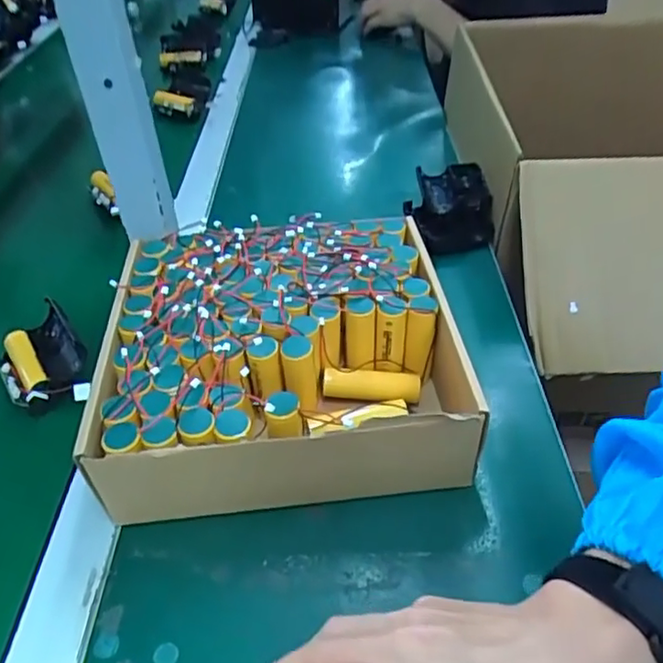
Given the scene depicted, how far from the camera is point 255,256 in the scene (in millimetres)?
487

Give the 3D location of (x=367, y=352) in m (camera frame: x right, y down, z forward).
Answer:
(0.027, 0.016, 0.460)

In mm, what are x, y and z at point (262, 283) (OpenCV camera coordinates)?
(-52, -36, 461)

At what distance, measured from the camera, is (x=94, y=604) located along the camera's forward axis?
35.5 centimetres

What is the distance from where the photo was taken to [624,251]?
22.45 inches

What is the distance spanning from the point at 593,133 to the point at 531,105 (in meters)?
0.20

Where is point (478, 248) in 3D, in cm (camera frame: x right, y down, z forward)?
(14.7, -8.3, 61.0)

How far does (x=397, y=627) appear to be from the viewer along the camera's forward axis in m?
0.26

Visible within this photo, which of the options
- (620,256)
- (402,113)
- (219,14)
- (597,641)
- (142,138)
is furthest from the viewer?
(219,14)

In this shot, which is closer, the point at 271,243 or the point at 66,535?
the point at 66,535

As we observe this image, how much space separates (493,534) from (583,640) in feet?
0.42

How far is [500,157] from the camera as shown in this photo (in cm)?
101.3

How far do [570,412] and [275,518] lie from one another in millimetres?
493

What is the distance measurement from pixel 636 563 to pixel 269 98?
3.260 feet

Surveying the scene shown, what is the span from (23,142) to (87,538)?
127.0 cm

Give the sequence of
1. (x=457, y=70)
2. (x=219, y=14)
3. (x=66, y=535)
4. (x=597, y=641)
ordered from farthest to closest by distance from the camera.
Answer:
(x=219, y=14) > (x=457, y=70) > (x=66, y=535) > (x=597, y=641)

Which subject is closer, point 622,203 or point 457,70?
point 622,203

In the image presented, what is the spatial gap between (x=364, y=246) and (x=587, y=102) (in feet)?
2.54

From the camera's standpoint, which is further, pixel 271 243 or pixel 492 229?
pixel 492 229

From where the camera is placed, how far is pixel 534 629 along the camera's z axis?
255mm

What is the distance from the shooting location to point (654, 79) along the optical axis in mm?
1037

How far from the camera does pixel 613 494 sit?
31.2 cm

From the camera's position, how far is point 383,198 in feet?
2.74
